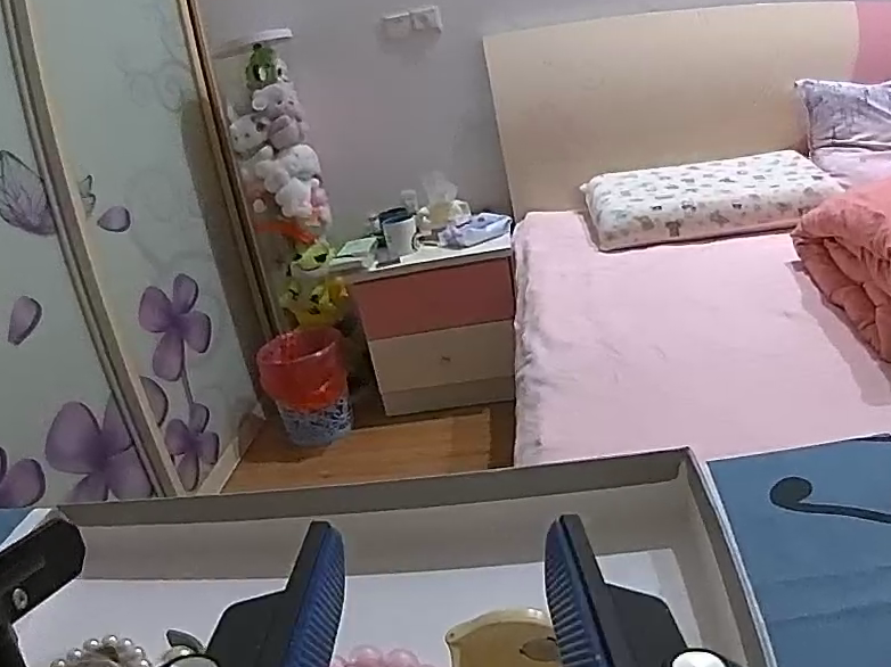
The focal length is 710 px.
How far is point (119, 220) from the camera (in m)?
1.587
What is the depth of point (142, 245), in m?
1.691
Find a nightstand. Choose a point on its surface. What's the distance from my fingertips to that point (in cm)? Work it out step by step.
Where the fingertips would meet: at (451, 555), depth ≈ 12.9 cm
Nightstand: at (436, 314), depth ≈ 195.0 cm
Forward = object depth - fingertip depth = 195.0 - 12.9 = 182.1 cm
Right of the fingertips ≈ -2.5 cm
Down from the fingertips ≈ -16.8 cm
Straight-line distance = √(forward² + right² + down²) = √(182.1² + (-2.5)² + (-16.8)²) = 182.9 cm
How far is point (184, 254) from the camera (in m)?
1.889
